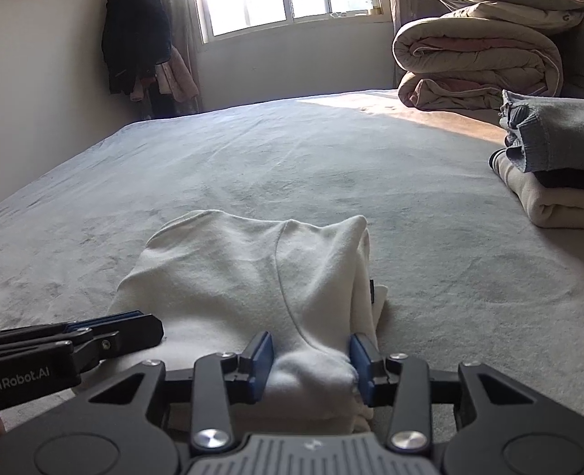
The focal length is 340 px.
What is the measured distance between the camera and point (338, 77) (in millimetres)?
2222

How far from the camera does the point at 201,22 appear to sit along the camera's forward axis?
7.141 ft

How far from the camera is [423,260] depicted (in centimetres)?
25.2

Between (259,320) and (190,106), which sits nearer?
(259,320)

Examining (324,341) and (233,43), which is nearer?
(324,341)

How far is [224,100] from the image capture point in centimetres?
245.6

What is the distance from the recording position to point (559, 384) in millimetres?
127

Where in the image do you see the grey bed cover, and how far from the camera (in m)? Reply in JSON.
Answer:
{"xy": [466, 277], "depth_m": 0.224}

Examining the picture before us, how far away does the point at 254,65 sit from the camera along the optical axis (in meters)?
2.29

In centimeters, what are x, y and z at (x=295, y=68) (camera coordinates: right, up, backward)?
(1.1, 123.8, -225.4)

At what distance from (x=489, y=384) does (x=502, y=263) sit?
195 mm

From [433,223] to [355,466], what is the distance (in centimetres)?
28.2

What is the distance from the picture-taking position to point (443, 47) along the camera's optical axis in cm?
74.2

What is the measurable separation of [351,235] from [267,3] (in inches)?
105.22

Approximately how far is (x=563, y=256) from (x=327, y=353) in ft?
0.78

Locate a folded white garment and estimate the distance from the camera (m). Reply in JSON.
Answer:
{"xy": [241, 277], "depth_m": 0.179}

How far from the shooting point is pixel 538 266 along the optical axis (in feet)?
0.71

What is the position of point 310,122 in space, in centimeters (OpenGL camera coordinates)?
(4.4, 29.2, -81.7)

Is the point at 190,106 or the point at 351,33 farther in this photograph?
the point at 190,106
